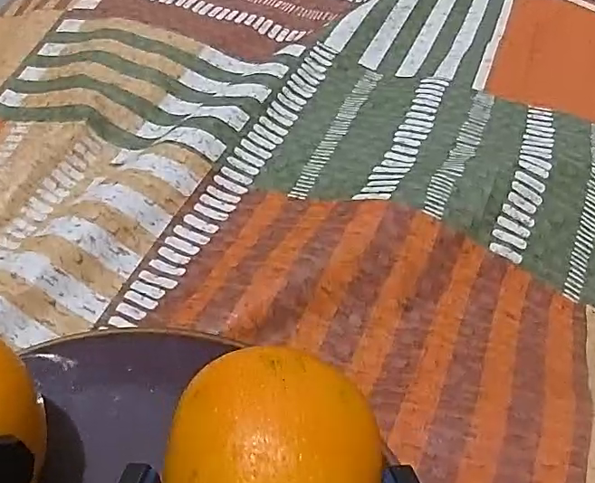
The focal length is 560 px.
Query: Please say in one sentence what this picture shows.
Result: It shows a close view of oranges and a dark plate on a colourful striped tablecloth, with dark gripper tips at the bottom edge.
Query: From where this photo was taken, how far away is the point seen at [273, 479], in cm?
Result: 9.5
Query: Please compare the surface at [106, 421] and the surface at [195, 143] and say which is nearer to the camera.
Result: surface at [106, 421]
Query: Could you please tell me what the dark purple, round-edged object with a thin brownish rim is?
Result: A plate
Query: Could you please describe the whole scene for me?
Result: Two oranges, one of them cut off by the left edge, are at the bottom of the view with a dark purple plate. The plate rests on a patterned cloth with stripes and dashes in orange, brown, green, tan and white. Dark parts that look like the gripper's fingers show along the bottom edge.
Query: Are the camera and the surface at [63, 426] less than 6.8cm apart? Return a boolean.
Result: false
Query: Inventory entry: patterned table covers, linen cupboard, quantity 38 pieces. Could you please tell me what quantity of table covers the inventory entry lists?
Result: 38 pieces
